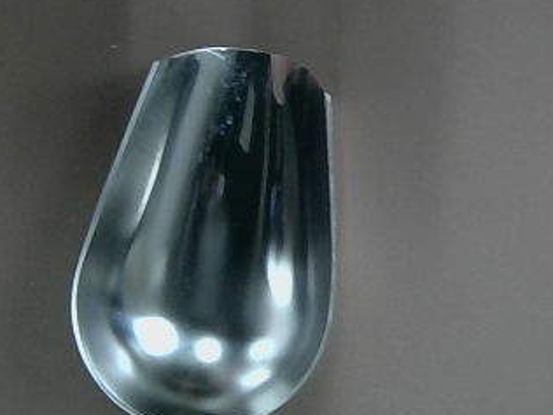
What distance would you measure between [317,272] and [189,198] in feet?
0.189

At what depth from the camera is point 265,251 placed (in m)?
0.320

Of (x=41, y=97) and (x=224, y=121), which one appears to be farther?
(x=41, y=97)

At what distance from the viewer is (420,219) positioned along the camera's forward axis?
33.5cm

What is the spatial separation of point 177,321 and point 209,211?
44 mm

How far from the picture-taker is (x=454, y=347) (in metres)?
0.338

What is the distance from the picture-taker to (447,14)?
325 mm

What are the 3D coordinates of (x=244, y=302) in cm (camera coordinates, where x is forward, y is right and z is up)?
(31.8, -1.2, -3.7)

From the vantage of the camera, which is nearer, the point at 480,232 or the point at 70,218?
the point at 480,232

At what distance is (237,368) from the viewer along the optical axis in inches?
12.42

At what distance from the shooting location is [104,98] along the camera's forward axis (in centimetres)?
35.1

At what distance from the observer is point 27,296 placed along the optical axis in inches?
14.41

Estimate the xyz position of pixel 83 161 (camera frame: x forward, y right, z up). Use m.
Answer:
(0.356, -0.080, 0.019)

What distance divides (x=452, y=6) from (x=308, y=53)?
6.2 cm

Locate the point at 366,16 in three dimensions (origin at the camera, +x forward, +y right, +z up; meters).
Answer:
(0.330, 0.037, 0.078)

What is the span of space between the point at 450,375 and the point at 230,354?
9.6cm

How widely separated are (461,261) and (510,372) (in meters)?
0.052

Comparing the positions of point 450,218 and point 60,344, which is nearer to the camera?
point 450,218

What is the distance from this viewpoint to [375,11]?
1.081ft

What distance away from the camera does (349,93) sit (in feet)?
1.099

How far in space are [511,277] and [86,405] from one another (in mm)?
193
